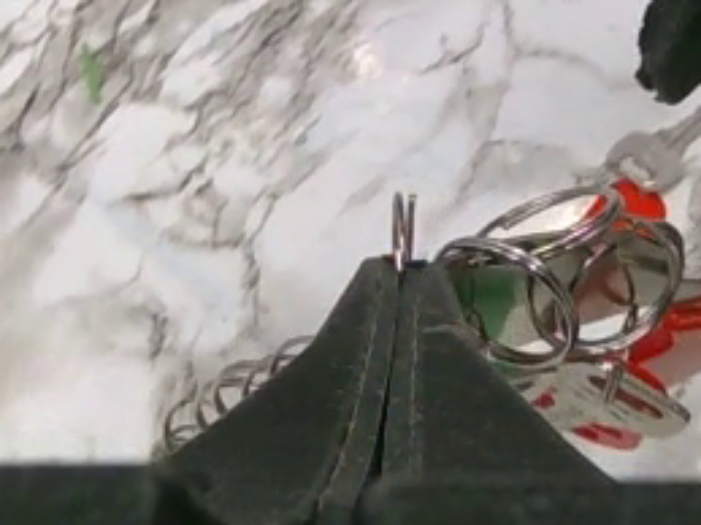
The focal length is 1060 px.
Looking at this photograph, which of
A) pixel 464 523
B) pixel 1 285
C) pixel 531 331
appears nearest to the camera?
pixel 464 523

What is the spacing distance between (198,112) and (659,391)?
246mm

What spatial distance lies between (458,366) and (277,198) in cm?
26.3

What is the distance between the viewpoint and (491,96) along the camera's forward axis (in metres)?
0.38

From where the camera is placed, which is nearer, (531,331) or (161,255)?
(531,331)

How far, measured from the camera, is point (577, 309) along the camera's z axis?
0.15 metres

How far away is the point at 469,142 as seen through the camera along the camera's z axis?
1.211 ft

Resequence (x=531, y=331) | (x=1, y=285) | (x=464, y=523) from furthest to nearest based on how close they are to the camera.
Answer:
(x=1, y=285)
(x=531, y=331)
(x=464, y=523)

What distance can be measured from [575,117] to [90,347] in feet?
0.59

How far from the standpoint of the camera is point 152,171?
0.37 m

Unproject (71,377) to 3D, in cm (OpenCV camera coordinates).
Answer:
(-8.5, 3.4, 34.0)

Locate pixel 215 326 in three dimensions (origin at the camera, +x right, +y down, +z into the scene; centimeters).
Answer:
(-4.2, 1.9, 34.5)

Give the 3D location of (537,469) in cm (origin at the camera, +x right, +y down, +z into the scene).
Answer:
(1.4, 1.5, 8.0)

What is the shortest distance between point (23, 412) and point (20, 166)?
88 mm

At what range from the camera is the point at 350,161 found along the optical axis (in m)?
0.37

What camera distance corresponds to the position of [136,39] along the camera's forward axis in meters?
0.40

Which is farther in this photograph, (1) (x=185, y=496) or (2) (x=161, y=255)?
(2) (x=161, y=255)

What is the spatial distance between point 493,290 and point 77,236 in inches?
9.51

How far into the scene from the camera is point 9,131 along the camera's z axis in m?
0.38

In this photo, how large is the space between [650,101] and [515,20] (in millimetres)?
60

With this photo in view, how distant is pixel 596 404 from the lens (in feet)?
0.55

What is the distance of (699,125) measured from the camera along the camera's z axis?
365mm
